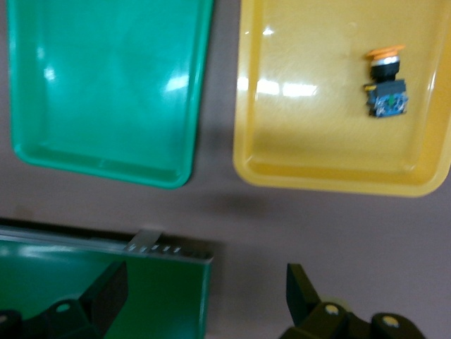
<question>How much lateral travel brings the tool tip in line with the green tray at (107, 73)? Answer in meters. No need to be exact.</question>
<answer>left 0.15 m</answer>
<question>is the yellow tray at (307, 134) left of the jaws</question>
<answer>no</answer>
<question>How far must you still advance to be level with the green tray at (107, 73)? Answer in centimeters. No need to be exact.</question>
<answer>22 cm</answer>
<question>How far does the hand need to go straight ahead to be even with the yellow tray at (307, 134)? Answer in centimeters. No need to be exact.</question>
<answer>21 cm</answer>
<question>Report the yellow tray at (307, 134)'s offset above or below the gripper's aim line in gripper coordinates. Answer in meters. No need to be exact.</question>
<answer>up 0.08 m</answer>
